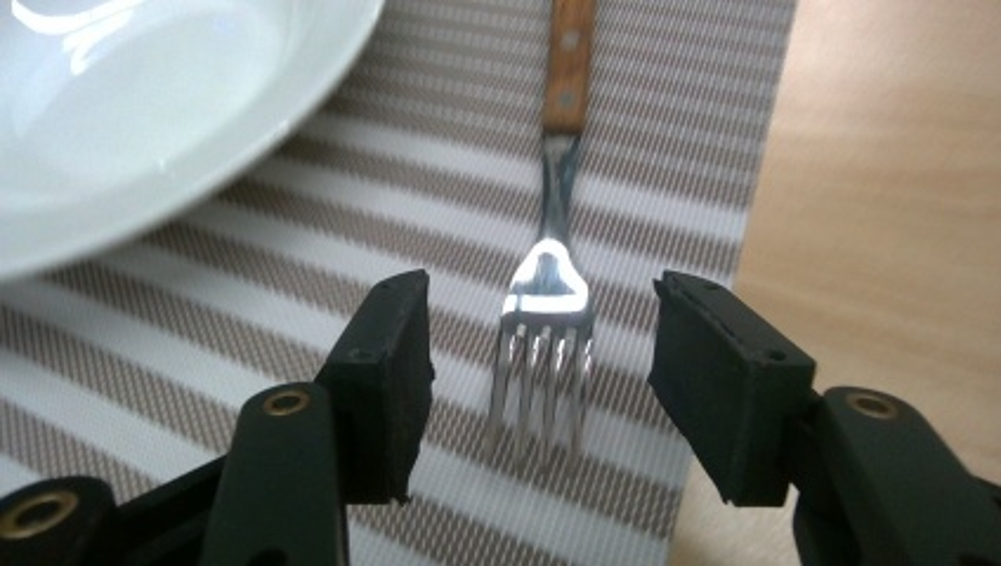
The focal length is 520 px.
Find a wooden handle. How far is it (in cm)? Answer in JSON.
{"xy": [572, 31], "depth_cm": 17.4}
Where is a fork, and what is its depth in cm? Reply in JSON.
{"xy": [546, 312], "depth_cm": 13.7}
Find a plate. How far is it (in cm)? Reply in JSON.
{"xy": [156, 88], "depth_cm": 19.2}
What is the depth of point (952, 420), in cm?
11.4
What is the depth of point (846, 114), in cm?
15.6
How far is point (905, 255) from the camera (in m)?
0.133
